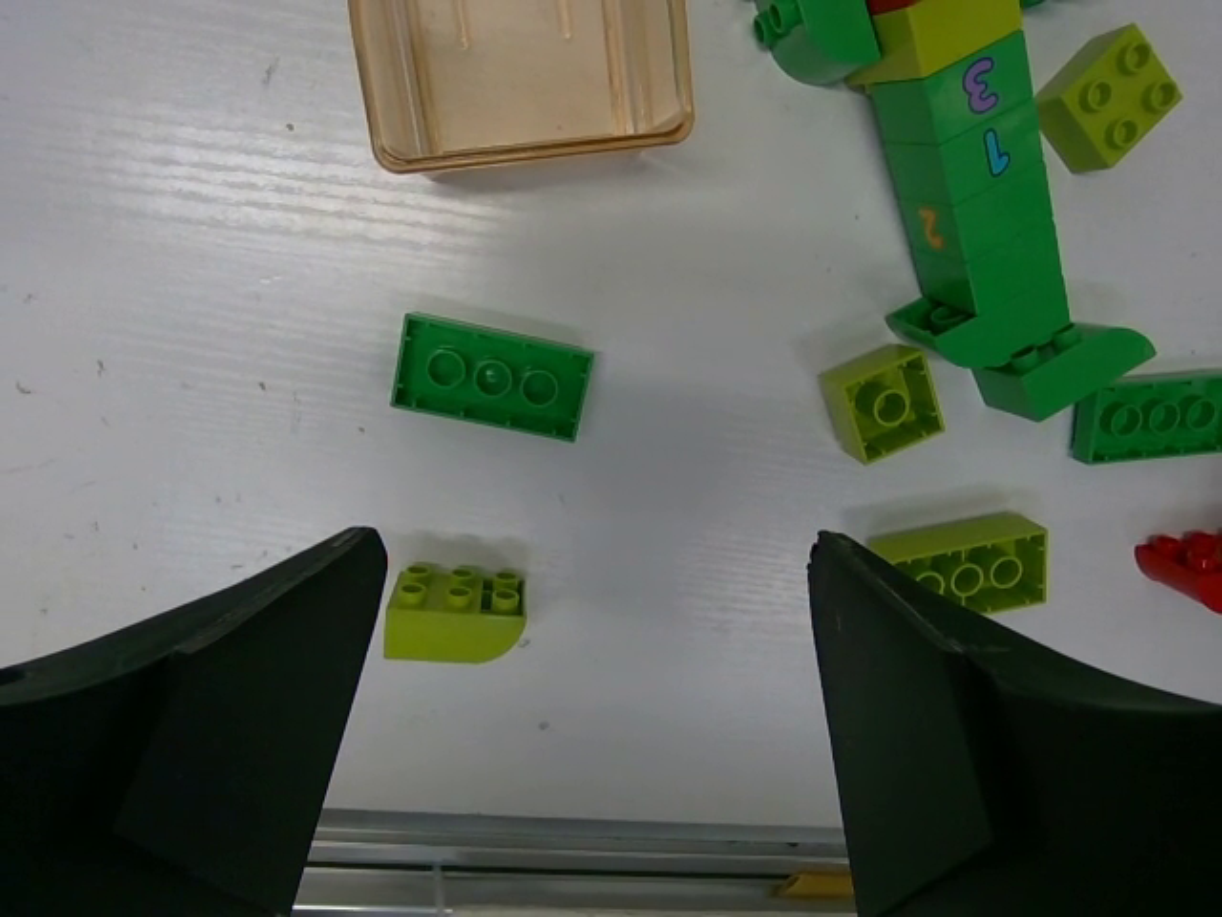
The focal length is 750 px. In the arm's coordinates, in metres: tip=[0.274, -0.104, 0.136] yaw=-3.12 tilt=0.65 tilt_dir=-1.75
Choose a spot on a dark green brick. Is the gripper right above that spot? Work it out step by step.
Dark green brick: at (489, 377)
Going straight down, the gripper lands at: (546, 433)
Error right in the image ≈ -0.019 m
Error up in the image ≈ 0.019 m
Image right, in the arm's axes = (cos(yaw), sin(yaw)) = (cos(-3.12), sin(-3.12)) = (-1.000, -0.022)
Image up, in the arm's axes = (-sin(yaw), cos(yaw)) = (0.022, -1.000)
Move = error right × image right + error up × image up = -0.019 × (-1.000, -0.022) + 0.019 × (0.022, -1.000) = (0.019, -0.019) m
Target = tip + move = (0.274, -0.104) + (0.019, -0.019) = (0.293, -0.123) m
Length of the move = √(0.019² + (-0.019)²) = 0.027 m
Lined up (within 0.02 m)? 0.027 ≥ 0.02, so no
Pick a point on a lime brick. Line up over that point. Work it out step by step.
Lime brick: at (455, 610)
Going straight down, the gripper lands at: (546, 433)
Error right in the image ≈ -0.033 m
Error up in the image ≈ -0.058 m
Image right, in the arm's axes = (cos(yaw), sin(yaw)) = (cos(-3.12), sin(-3.12)) = (-1.000, -0.022)
Image up, in the arm's axes = (-sin(yaw), cos(yaw)) = (0.022, -1.000)
Move = error right × image right + error up × image up = -0.033 × (-1.000, -0.022) + (-0.058) × (0.022, -1.000) = (0.032, 0.059) m
Target = tip + move = (0.274, -0.104) + (0.032, 0.059) = (0.306, -0.045) m
Length of the move = √(0.032² + 0.059²) = 0.067 m
Lined up before moving (within 0.02 m)? 0.067 ≥ 0.02, so no
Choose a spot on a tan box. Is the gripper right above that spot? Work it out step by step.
Tan box: at (524, 132)
Going straight down, the gripper lands at: (546, 433)
Error right in the image ≈ -0.005 m
Error up in the image ≈ 0.098 m
Image right, in the arm's axes = (cos(yaw), sin(yaw)) = (cos(-3.12), sin(-3.12)) = (-1.000, -0.022)
Image up, in the arm's axes = (-sin(yaw), cos(yaw)) = (0.022, -1.000)
Move = error right × image right + error up × image up = -0.005 × (-1.000, -0.022) + 0.098 × (0.022, -1.000) = (0.007, -0.098) m
Target = tip + move = (0.274, -0.104) + (0.007, -0.098) = (0.281, -0.202) m
Length of the move = √(0.007² + (-0.098)²) = 0.098 m
Lined up (within 0.02 m)? 0.098 ≥ 0.02, so no
